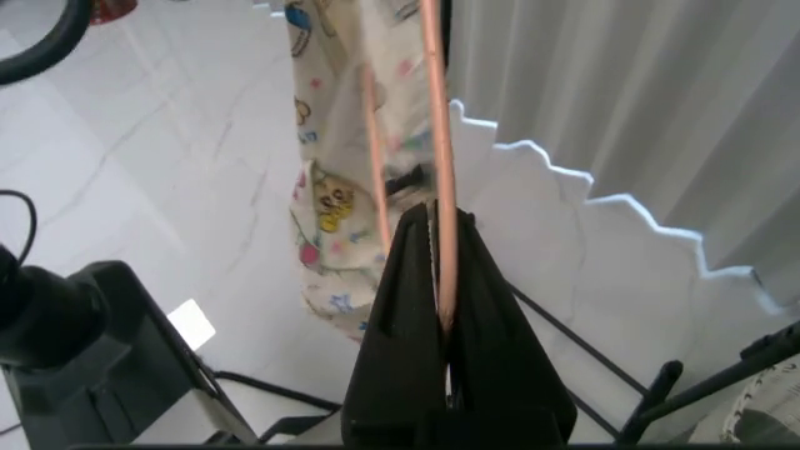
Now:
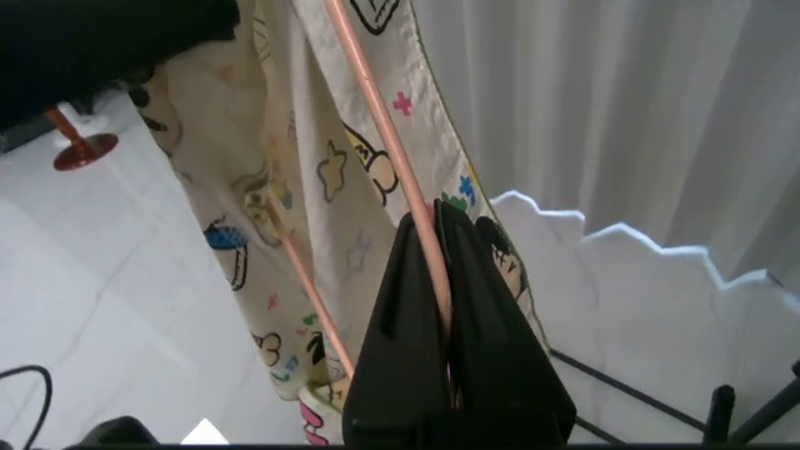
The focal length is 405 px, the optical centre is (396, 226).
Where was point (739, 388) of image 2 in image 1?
[688, 364]
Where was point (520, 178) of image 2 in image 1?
[539, 131]
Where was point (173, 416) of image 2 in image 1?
[162, 285]
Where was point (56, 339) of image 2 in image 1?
[59, 193]
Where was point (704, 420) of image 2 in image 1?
[647, 386]
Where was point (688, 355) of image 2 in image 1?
[651, 329]
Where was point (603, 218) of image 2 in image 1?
[610, 186]
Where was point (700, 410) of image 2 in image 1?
[646, 377]
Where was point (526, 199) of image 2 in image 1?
[540, 151]
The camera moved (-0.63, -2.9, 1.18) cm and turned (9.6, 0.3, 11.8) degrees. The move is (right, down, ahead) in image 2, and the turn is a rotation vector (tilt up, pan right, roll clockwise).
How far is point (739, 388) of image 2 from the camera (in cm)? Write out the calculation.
Same point in image 1: (688, 364)
Lens distortion: too large to triangulate
Estimated depth ~ 102.9 cm
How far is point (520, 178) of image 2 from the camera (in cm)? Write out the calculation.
Same point in image 1: (539, 131)
Lens distortion: small
With the camera's turn undone = (539, 131) rotated by (-9.6, -0.3, -11.8) degrees = (517, 174)
Shift in y = 174 - 178 = -4 px, too small to triangulate
Estimated depth ~ 156.3 cm
